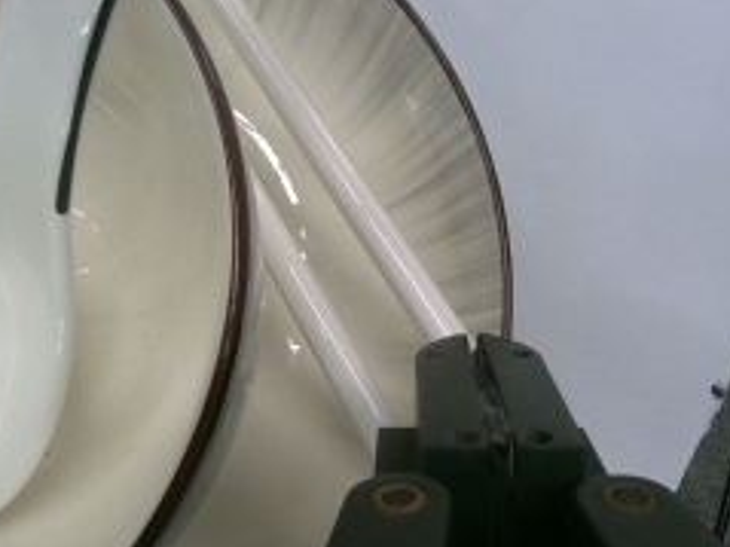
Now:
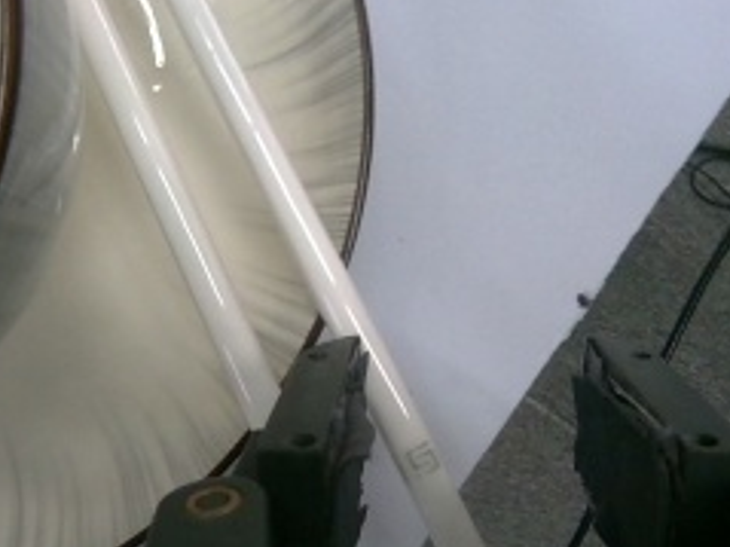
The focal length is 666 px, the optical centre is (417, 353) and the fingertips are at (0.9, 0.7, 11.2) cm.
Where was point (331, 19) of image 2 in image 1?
[455, 161]
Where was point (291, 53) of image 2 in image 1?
[418, 193]
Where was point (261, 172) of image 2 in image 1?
[416, 311]
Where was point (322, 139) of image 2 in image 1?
[457, 269]
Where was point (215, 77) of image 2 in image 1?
[367, 233]
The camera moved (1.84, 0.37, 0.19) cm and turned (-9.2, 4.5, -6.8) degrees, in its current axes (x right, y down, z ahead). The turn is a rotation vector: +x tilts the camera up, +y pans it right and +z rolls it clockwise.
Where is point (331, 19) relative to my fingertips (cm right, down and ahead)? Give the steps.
Same point in image 1: (455, 161)
Lens distortion: small
Without the rotation = (455, 161) rotated by (9.2, -4.5, 6.8) degrees = (434, 43)
Parallax in x = 434 - 331 = 103 px
Pixels from centre = 434 - 417 = 17 px
Depth = (focal length × move right - pixels from centre × move ahead) / parallax = (666 × 1.84 - 17 × 0.19) / 103 = (1225.44 - 3.23) / 103 = 1222.21 / 103 = 11.9 cm
Right of the camera = (x - centre x) × depth / focal length = (331 - 417) × 11.9 / 666 = -1.5 cm
Down from the camera = (y - centre y) × depth / focal length = (19 - 353) × 11.9 / 666 = -6.0 cm
From the fingertips = (right, down, depth) - fingertips = (-1.5, -6.0, 11.9) - (0.9, 0.7, 11.2) = (-2.4, -6.7, 0.7) cm
Would the fingertips close on that exact spot? no
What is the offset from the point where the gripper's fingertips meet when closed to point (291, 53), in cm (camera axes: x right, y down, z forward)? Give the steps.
Same point in image 1: (418, 193)
Lens distortion: small
Without the rotation = (418, 193) rotated by (9.2, -4.5, 6.8) degrees = (391, 72)
Parallax in x = 391 - 291 = 100 px
Pixels from centre = 391 - 417 = -26 px
Depth = (focal length × move right - pixels from centre × move ahead) / parallax = (666 × 1.84 - (-26) × 0.19) / 100 = (1225.44 - (-4.94)) / 100 = 1230.38 / 100 = 12.3 cm
Right of the camera = (x - centre x) × depth / focal length = (291 - 417) × 12.3 / 666 = -2.3 cm
Down from the camera = (y - centre y) × depth / focal length = (53 - 353) × 12.3 / 666 = -5.5 cm
From the fingertips = (right, down, depth) - fingertips = (-2.3, -5.5, 12.3) - (0.9, 0.7, 11.2) = (-3.2, -6.2, 1.1) cm
Would the fingertips close on that exact spot? no
